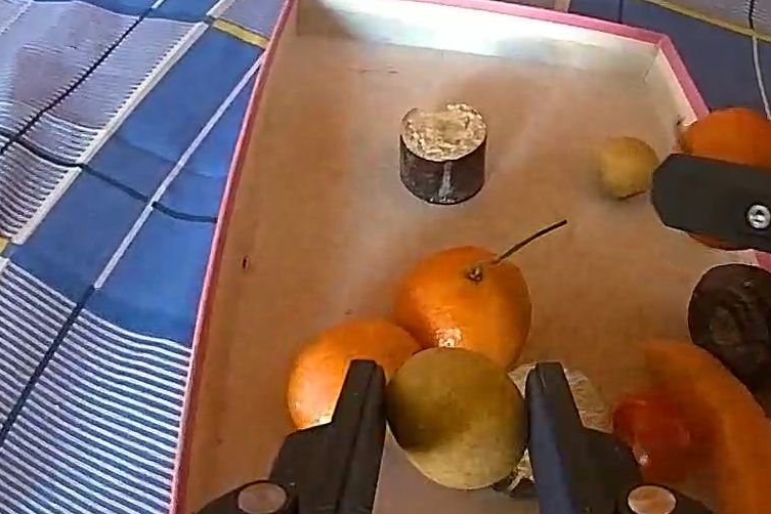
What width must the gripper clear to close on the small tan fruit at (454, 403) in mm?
About 23 millimetres, judging by the image.

